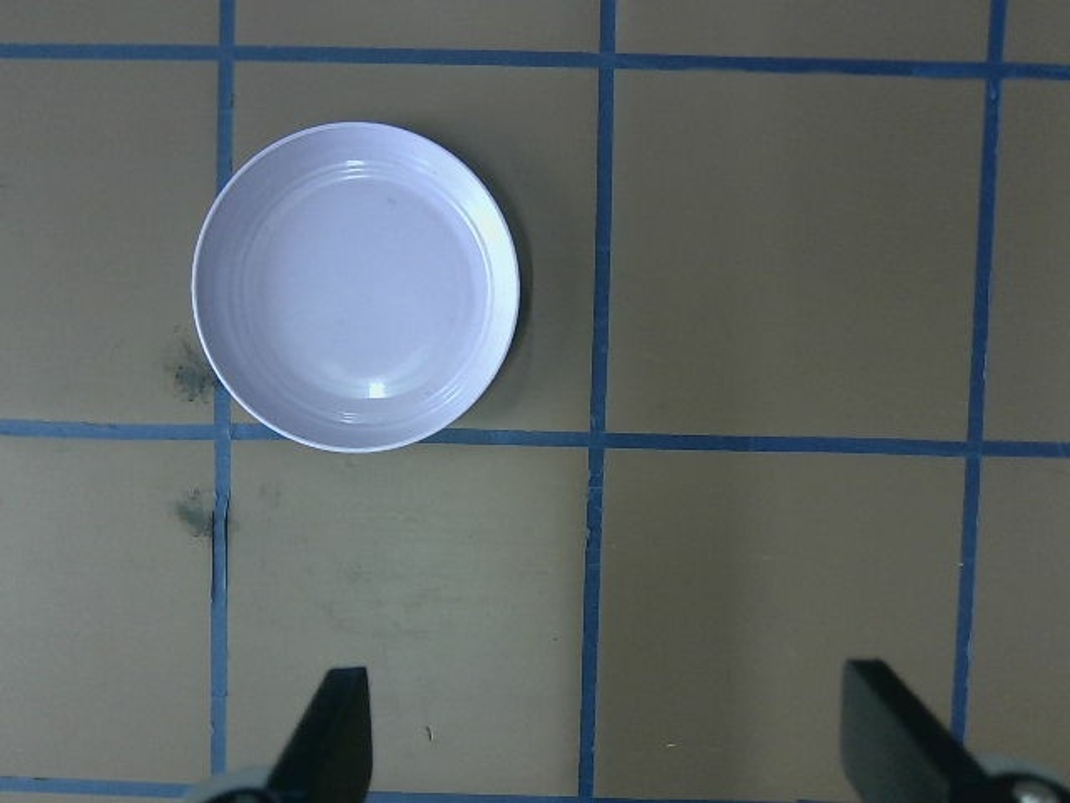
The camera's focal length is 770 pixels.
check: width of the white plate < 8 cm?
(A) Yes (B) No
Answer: B
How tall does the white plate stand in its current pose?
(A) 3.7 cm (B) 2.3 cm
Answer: B
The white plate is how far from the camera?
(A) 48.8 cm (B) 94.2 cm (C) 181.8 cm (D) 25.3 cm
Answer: A
